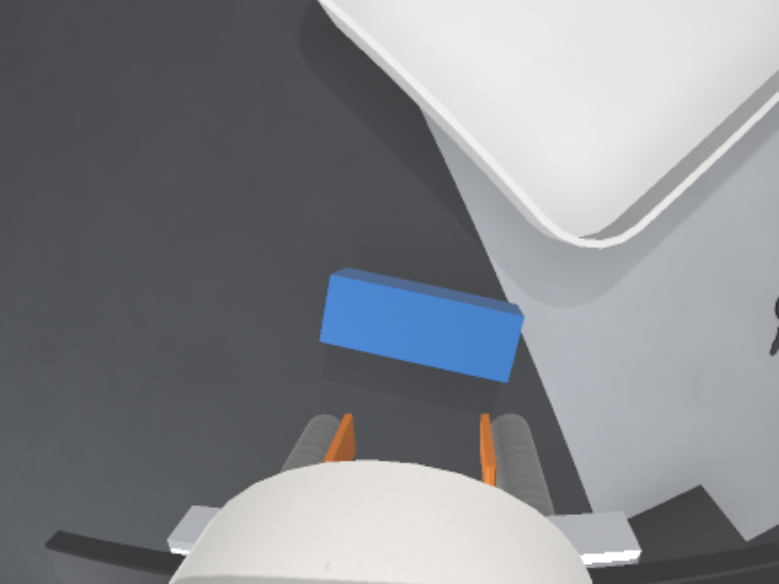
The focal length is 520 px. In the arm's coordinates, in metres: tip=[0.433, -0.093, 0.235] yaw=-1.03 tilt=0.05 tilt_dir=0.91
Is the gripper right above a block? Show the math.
Block: at (422, 323)
Spot straight below the gripper: (440, 322)
Offset right in the picture ≈ -0.010 m
Offset up in the picture ≈ -0.001 m
Picture right, in the arm's axes = (cos(yaw), sin(yaw)) = (cos(-1.03), sin(-1.03)) = (0.515, -0.857)
Picture up, in the arm's axes = (-sin(yaw), cos(yaw)) = (0.857, 0.515)
Move = offset right × picture right + offset up × picture up = -0.010 × (0.515, -0.857) + (-0.001) × (0.857, 0.515) = (-0.006, 0.008) m
New position = tip + move = (0.433, -0.093) + (-0.006, 0.008) = (0.427, -0.085) m
Distance to move = √((-0.006)² + 0.008²) = 0.010 m
Lined up (within 0.02 m)? 0.010 < 0.02, so yes
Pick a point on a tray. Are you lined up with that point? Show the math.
Tray: at (587, 40)
Spot straight below the gripper: (440, 322)
Offset right in the picture ≈ 0.090 m
Offset up in the picture ≈ 0.167 m
Picture right, in the arm's axes = (cos(yaw), sin(yaw)) = (cos(-1.03), sin(-1.03)) = (0.515, -0.857)
Picture up, in the arm's axes = (-sin(yaw), cos(yaw)) = (0.857, 0.515)
Move = offset right × picture right + offset up × picture up = 0.090 × (0.515, -0.857) + 0.167 × (0.857, 0.515) = (0.189, 0.009) m
New position = tip + move = (0.433, -0.093) + (0.189, 0.009) = (0.622, -0.084) m
Distance to move = √(0.189² + 0.009²) = 0.189 m
Lined up (within 0.02 m)? 0.189 ≥ 0.02, so no
